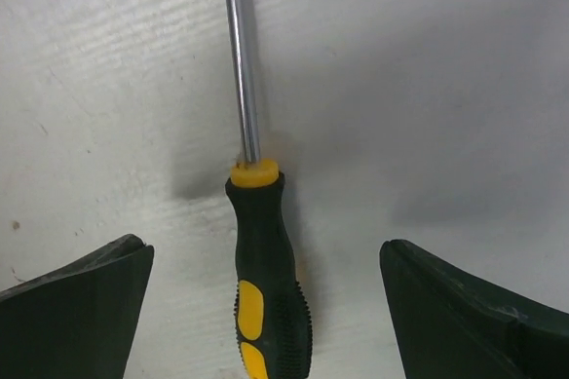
How far to the side of the end effector does the screwdriver lie (centimeters)? Number only. Positive means left.
=> -0.4
Checking: how far is the screwdriver from my camera right now (centimeters)? Number only.
=> 15.5
